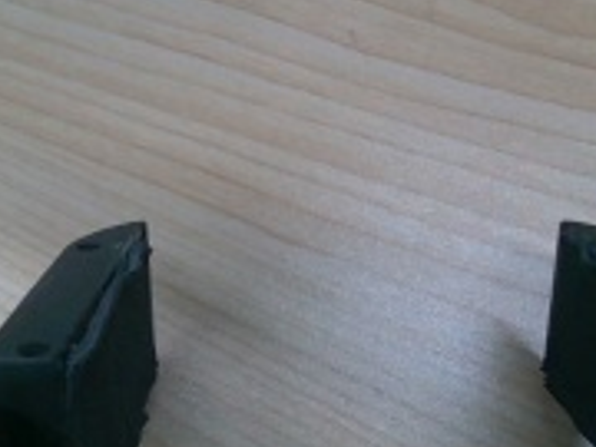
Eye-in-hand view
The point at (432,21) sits 14.5 cm from the camera.
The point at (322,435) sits 10.2 cm from the camera.
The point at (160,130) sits 12.9 cm from the camera.
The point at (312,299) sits 11.3 cm from the camera.
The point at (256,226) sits 11.9 cm from the camera.
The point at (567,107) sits 13.4 cm from the camera.
